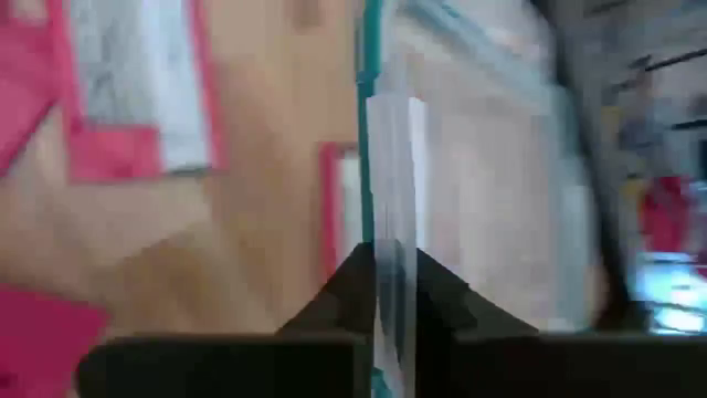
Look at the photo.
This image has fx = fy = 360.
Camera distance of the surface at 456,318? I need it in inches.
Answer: ~2.4 inches
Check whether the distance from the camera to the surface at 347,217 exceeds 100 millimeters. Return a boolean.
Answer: true
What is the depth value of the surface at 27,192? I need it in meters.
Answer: ~0.112 meters
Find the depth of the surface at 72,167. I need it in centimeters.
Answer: ~12.0 centimeters
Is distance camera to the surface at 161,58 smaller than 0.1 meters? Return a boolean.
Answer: false
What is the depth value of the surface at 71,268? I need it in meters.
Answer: ~0.117 meters
